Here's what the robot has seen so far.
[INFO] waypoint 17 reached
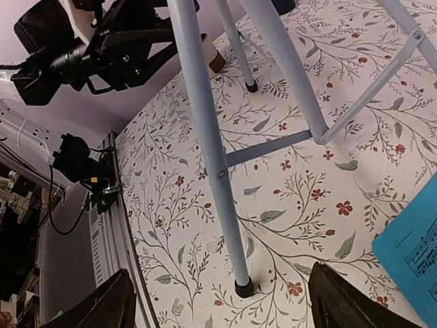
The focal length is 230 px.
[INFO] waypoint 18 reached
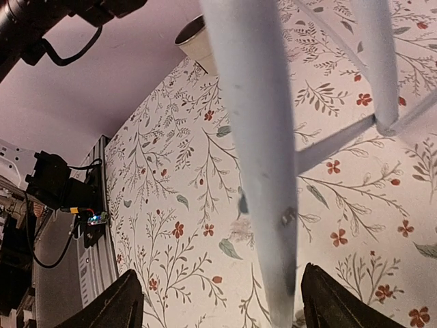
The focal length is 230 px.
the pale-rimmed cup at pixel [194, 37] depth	302 millimeters
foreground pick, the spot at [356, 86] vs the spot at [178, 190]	the spot at [356, 86]
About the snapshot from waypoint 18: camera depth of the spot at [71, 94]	479 millimeters
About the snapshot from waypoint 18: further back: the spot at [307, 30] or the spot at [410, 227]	the spot at [307, 30]
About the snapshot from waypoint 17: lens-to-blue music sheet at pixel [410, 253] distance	151 millimeters
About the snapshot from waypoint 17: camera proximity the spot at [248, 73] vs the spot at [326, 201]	the spot at [326, 201]
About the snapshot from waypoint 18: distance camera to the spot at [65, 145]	552 millimeters
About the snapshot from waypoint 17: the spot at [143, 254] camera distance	340 millimeters
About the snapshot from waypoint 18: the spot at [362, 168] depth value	172 millimeters
